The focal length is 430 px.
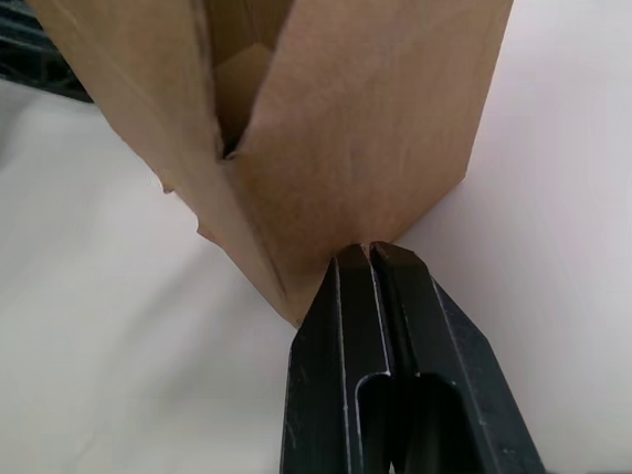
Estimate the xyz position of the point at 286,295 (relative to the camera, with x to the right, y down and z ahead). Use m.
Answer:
(-0.006, 0.013, 0.093)

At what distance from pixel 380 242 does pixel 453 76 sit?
0.117ft

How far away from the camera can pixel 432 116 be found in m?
0.087

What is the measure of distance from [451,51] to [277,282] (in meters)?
0.054

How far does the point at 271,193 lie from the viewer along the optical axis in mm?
65

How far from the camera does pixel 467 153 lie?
111 millimetres

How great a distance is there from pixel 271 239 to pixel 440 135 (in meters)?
0.048

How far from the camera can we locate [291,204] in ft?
0.229

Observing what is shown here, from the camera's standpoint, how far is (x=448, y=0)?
0.067 meters

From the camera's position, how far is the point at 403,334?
0.064 m

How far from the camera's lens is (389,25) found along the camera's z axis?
61 millimetres

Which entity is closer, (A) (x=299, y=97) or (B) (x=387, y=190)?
(A) (x=299, y=97)

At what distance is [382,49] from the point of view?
2.46 inches

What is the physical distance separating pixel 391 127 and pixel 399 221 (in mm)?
35

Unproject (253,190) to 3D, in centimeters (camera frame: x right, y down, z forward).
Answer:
(-0.9, -0.7, 6.2)

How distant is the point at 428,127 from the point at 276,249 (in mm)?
41

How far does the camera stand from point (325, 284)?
7.0 centimetres

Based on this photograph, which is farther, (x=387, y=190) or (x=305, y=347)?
(x=387, y=190)

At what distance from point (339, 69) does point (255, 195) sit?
0.069 ft

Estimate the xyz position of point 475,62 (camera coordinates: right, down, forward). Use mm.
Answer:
(33, -36, 87)

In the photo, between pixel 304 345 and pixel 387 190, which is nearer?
pixel 304 345
